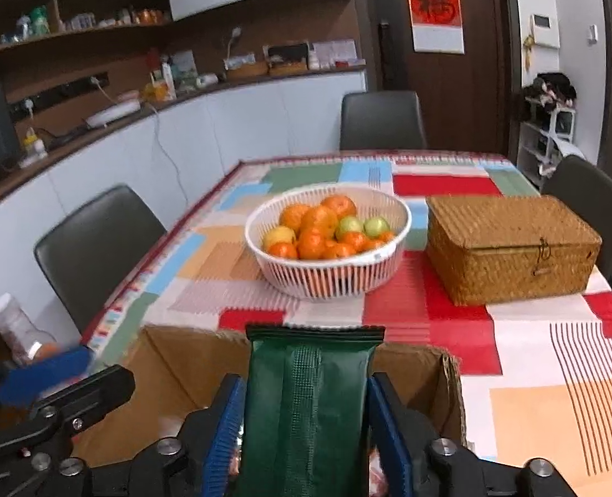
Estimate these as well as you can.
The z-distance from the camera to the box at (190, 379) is 275 mm.
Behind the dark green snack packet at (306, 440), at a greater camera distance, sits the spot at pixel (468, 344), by 271 mm.
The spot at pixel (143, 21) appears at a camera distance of 1516 mm.
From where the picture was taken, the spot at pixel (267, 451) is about 97 mm away.
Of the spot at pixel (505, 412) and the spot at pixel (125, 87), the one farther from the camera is the spot at pixel (125, 87).
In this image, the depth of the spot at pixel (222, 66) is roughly 1961 mm.
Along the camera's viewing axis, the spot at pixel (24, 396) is 111 mm out.
